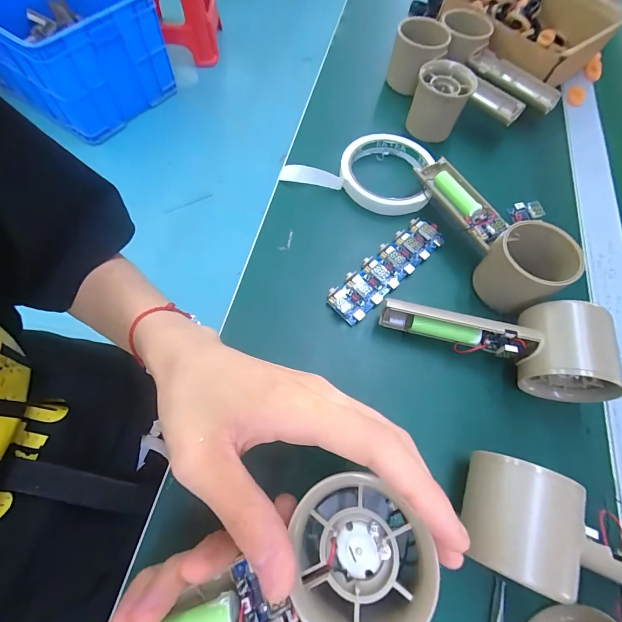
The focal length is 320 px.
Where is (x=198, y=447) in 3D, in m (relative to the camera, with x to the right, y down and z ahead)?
(-0.049, 0.059, 0.140)

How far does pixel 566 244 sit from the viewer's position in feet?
0.782

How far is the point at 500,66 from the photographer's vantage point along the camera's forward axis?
1.220 feet

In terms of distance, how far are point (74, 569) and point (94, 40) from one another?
4.443 feet

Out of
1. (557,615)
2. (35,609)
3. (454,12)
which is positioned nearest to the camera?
(557,615)

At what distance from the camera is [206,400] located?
147mm

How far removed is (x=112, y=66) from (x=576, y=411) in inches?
58.25

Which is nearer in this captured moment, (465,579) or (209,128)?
(465,579)

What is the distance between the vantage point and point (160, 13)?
1294 millimetres

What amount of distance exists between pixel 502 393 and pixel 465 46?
1.194 feet

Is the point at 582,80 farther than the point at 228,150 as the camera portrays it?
No

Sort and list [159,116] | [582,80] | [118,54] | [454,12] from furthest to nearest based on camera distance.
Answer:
[159,116] → [118,54] → [582,80] → [454,12]

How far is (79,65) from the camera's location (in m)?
1.010

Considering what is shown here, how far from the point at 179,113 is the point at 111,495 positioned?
1.420m

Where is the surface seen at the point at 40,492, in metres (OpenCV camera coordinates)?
(-0.220, 0.148, 0.262)

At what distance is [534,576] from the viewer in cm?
15.6

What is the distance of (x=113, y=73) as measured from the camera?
3.550 feet

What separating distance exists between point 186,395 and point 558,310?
0.808 feet

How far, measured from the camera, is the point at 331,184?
31.0cm

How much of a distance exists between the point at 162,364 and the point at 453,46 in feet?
1.390

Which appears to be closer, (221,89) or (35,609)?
(35,609)

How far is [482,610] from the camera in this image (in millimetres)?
192

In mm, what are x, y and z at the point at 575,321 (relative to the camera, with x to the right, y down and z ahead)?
(177, 7, 216)
